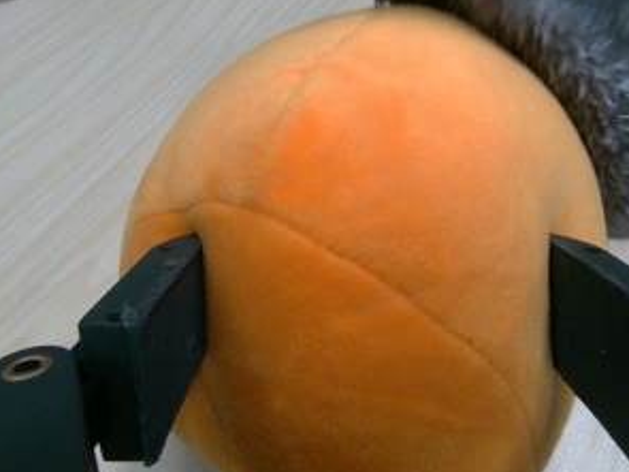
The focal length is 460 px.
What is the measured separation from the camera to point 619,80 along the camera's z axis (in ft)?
0.357

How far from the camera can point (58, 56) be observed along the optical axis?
0.303 m

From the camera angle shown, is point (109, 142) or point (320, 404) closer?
point (320, 404)

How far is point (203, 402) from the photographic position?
0.090m

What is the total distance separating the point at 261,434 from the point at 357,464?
0.018m

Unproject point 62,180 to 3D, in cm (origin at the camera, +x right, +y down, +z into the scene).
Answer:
(-12.4, -2.7, 23.1)

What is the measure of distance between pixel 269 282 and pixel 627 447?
0.061 metres

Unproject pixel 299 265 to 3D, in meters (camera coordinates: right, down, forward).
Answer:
(-0.002, 0.005, 0.076)

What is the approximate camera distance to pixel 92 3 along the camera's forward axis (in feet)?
1.132

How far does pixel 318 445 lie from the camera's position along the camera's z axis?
80mm

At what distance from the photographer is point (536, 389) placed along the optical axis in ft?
0.265

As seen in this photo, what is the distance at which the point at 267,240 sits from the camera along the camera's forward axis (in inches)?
3.05

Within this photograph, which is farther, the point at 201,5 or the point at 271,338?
the point at 201,5

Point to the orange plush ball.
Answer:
[359, 253]

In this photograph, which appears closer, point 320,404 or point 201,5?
point 320,404

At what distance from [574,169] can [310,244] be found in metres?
0.058

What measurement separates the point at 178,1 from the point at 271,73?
29.9cm

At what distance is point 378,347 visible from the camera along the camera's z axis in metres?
0.075
